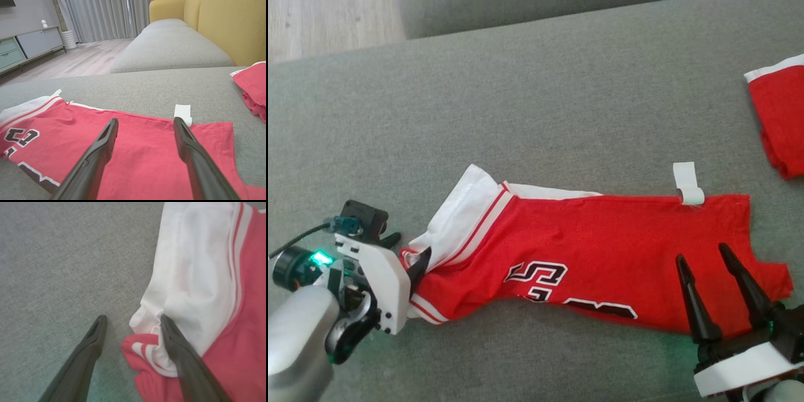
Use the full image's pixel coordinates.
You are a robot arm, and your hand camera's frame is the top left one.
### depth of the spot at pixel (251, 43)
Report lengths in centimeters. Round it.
46 cm

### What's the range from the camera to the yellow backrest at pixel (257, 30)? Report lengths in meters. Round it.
0.44 m

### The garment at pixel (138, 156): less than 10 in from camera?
yes

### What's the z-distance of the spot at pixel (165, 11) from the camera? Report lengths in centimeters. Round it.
235 cm

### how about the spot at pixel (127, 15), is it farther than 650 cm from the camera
no

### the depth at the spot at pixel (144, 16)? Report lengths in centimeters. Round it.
325 cm

